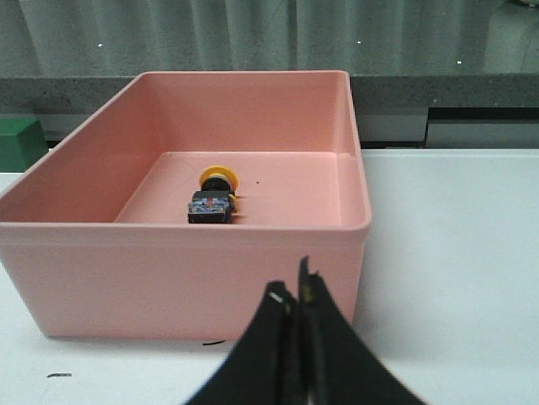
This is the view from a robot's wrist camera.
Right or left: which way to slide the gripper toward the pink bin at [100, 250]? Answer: left
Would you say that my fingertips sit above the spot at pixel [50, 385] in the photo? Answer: yes
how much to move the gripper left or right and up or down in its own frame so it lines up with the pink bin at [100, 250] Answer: 4.6 in left; 2.6 in down
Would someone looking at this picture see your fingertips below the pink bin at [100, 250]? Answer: yes
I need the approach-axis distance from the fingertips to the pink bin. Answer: 6.1 in
